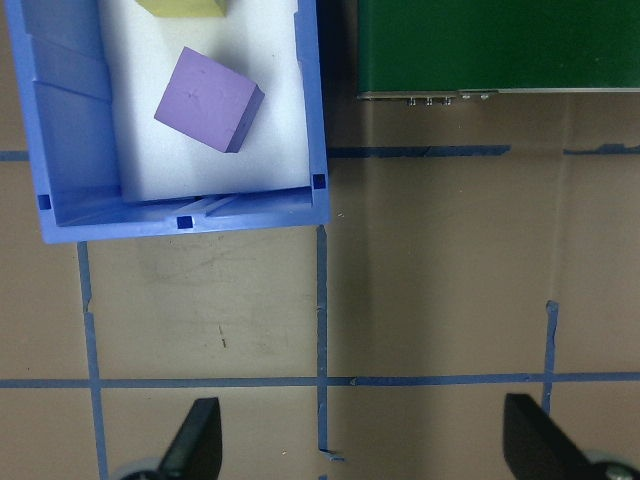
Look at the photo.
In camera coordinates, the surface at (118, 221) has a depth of 333mm.
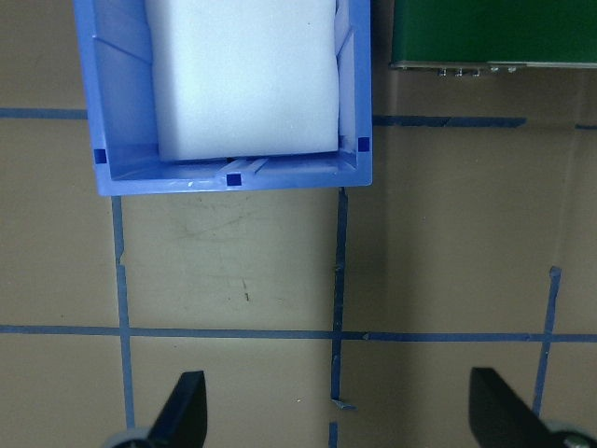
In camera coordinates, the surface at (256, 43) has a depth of 394mm.
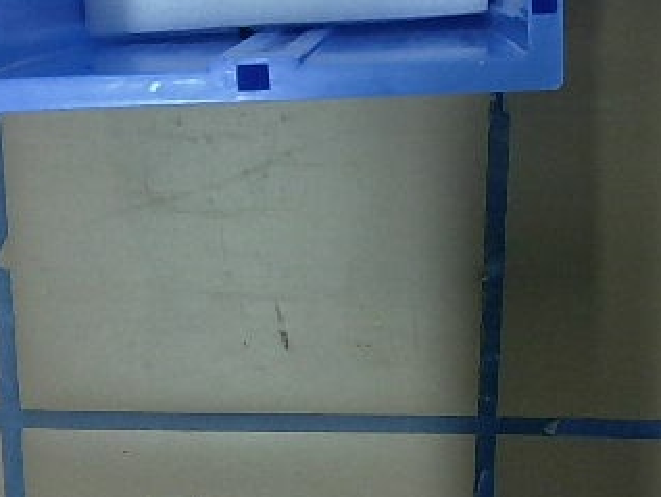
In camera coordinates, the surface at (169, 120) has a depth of 463mm.
